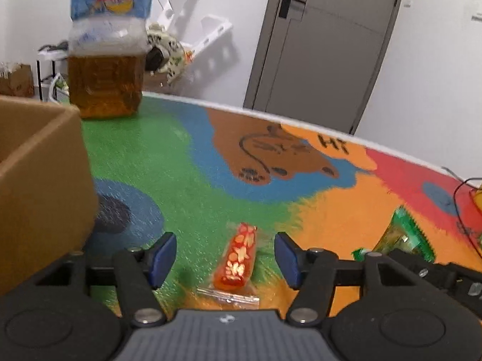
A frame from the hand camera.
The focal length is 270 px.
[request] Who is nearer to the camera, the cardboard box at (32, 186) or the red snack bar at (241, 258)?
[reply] The cardboard box
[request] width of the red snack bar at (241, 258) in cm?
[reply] Around 1.9 cm
